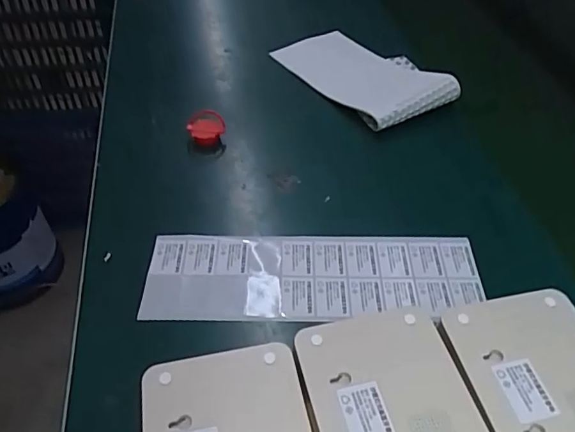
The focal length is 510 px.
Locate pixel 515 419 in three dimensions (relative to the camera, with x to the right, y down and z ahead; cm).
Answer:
(14.5, 12.9, 32.0)

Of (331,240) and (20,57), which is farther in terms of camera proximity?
(20,57)

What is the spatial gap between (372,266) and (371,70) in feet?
1.286

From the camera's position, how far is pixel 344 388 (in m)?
0.333

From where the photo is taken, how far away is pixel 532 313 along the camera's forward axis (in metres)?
0.369

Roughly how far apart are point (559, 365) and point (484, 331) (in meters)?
0.051

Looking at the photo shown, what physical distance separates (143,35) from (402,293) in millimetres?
765

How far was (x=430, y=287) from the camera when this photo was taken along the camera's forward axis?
1.465 ft

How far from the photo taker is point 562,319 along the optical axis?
14.41 inches

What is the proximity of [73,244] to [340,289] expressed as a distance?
1.114m

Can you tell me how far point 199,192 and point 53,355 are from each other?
2.226 feet

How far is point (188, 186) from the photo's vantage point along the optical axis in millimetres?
645

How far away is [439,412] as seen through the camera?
322 mm

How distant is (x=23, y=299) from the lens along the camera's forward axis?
47.82 inches

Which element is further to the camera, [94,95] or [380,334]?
[94,95]

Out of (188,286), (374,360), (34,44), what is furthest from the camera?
(34,44)

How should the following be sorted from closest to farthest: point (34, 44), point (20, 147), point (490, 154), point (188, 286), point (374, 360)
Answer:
point (374, 360)
point (188, 286)
point (490, 154)
point (34, 44)
point (20, 147)

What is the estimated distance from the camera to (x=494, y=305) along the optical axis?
37.5 cm

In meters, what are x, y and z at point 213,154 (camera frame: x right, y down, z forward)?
(-0.085, -0.071, 0.585)

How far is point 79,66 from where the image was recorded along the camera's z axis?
3.507ft

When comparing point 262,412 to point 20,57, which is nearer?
point 262,412

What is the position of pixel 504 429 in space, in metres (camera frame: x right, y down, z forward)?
(0.135, 0.133, 0.315)

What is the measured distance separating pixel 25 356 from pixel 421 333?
3.327 ft
